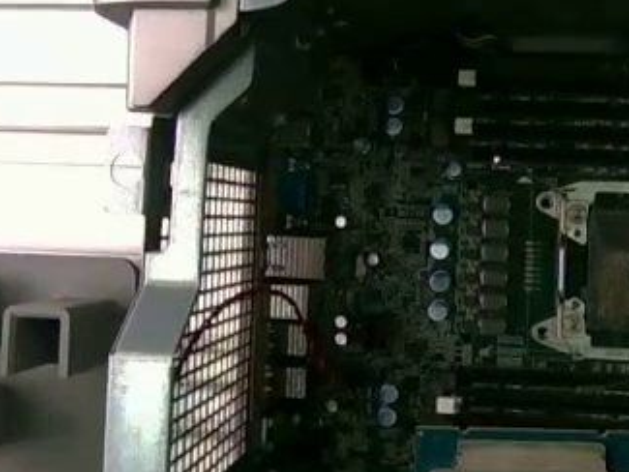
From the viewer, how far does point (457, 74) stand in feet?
1.016

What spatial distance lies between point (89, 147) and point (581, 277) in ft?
0.785

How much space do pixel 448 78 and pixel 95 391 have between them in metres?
0.220

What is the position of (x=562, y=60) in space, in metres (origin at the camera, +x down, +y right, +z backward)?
(-0.075, 0.105, -0.312)

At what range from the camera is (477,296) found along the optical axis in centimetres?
32.3

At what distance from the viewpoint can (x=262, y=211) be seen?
1.008ft

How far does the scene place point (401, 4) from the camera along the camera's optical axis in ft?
0.773

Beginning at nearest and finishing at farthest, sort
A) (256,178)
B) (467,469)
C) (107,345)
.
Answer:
(467,469) < (256,178) < (107,345)

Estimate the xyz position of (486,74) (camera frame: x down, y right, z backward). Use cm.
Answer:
(-6.8, 7.2, -31.1)

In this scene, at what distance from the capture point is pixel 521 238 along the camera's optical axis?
318 mm

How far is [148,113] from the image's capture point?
214mm

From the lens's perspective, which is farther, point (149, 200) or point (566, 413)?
point (566, 413)

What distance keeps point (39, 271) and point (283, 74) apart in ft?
0.644

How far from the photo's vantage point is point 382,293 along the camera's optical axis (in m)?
0.333

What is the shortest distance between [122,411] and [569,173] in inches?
8.01

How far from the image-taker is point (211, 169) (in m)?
0.226

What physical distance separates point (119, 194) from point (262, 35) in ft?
0.191

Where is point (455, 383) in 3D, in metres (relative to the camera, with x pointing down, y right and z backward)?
(0.063, 0.060, -0.325)

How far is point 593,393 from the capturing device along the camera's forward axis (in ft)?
1.029

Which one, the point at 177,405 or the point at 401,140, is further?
the point at 401,140

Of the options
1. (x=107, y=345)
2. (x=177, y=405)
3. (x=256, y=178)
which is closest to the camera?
(x=177, y=405)

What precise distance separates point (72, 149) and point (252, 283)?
14.1cm

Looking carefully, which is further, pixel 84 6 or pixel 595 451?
pixel 84 6
